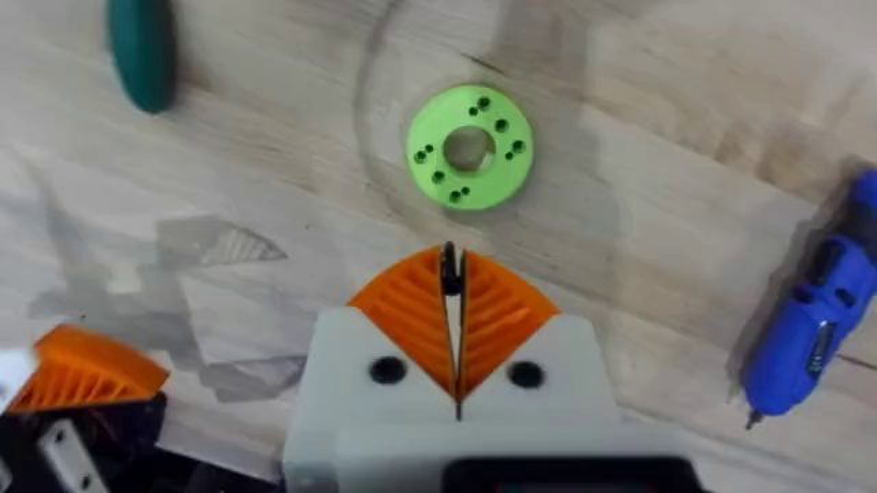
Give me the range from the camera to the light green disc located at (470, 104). 13.4 in
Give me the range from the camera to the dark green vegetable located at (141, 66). 12.9 in
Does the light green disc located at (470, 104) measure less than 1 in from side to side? no
